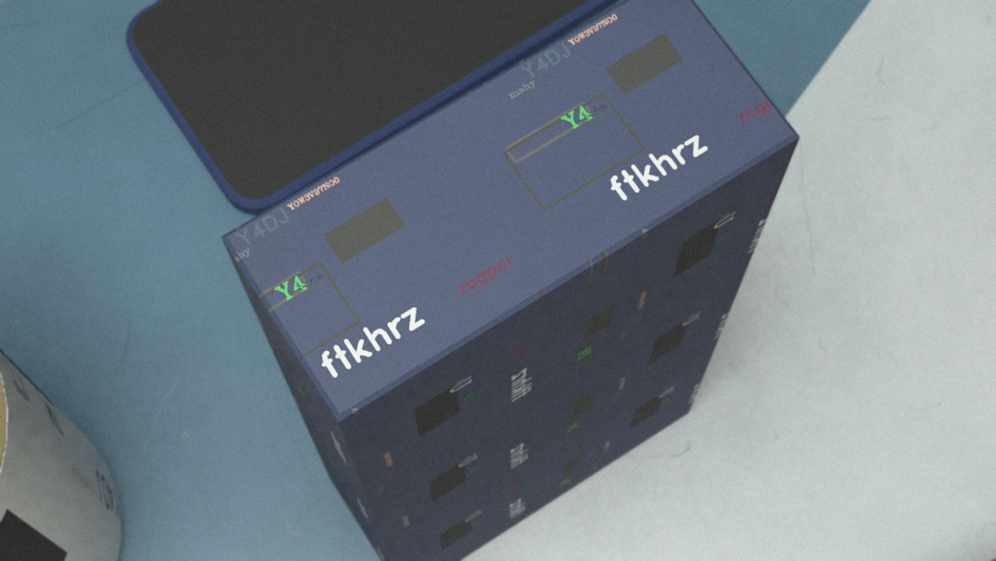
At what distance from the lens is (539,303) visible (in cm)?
25.9

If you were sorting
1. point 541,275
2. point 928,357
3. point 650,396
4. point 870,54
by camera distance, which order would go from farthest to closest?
point 870,54 > point 928,357 > point 650,396 > point 541,275

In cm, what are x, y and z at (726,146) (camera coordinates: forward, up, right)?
(26.4, 2.2, 3.7)

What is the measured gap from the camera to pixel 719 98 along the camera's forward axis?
0.875 ft

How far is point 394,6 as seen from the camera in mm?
458

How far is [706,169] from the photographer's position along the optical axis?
0.262 metres

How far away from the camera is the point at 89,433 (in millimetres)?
426

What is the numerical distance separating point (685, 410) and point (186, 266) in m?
0.139

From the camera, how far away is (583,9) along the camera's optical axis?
0.459 metres

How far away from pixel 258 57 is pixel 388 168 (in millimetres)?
201

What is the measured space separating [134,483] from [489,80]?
0.198m

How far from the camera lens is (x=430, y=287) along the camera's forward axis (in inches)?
10.07

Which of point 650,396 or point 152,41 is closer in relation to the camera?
point 650,396

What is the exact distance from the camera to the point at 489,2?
459 millimetres

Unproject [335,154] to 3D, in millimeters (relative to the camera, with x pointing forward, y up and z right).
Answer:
(443, 34, -44)

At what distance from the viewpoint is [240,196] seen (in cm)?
43.9

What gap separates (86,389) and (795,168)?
200 millimetres

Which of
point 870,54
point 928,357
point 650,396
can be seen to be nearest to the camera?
point 650,396

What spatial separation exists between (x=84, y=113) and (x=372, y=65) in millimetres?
82

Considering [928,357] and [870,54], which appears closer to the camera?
[928,357]

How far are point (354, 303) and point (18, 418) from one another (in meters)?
0.105

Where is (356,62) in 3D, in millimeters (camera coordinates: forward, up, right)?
(452, 60, -39)

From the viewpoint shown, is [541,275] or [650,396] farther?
[650,396]
